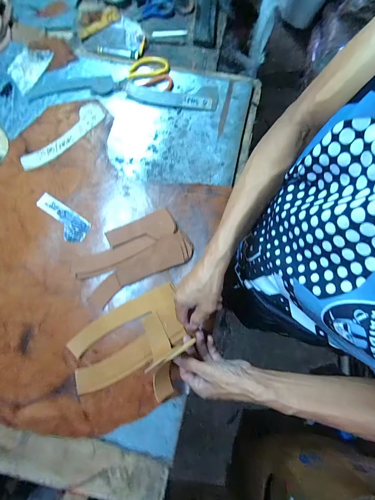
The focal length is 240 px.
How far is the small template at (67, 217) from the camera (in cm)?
48.0
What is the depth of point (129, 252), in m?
0.457
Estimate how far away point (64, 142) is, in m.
0.508
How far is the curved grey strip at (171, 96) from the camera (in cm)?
52.6
